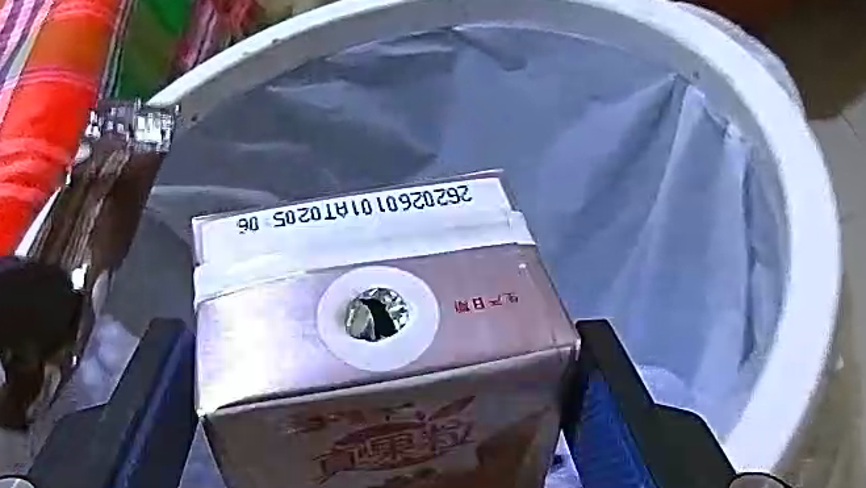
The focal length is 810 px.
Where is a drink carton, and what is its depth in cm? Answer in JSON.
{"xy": [377, 386], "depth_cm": 10.0}
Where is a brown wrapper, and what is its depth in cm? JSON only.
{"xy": [103, 187], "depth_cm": 19.0}
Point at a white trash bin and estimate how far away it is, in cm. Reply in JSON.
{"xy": [799, 212], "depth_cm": 16.2}
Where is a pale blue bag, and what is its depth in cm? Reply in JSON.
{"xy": [561, 121], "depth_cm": 27.3}
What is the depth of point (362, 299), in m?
0.109
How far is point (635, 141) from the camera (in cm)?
24.9
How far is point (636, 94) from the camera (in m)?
0.245
